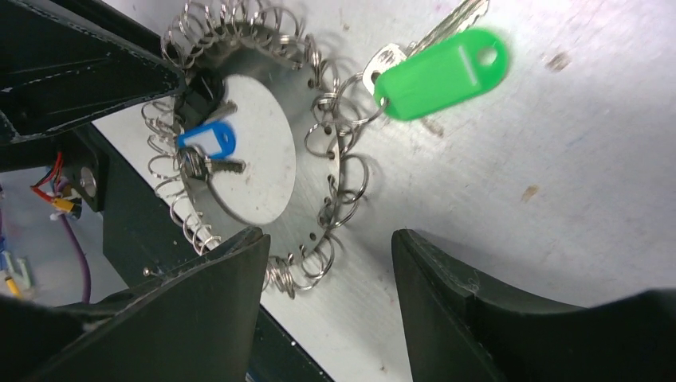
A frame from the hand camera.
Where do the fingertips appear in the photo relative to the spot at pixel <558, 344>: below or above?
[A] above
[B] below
[A] above
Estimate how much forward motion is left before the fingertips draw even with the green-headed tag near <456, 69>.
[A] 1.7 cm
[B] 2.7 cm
[B] 2.7 cm
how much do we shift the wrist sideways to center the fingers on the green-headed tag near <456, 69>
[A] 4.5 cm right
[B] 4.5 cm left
[A] 4.5 cm right
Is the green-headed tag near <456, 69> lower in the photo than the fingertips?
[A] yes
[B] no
[B] no
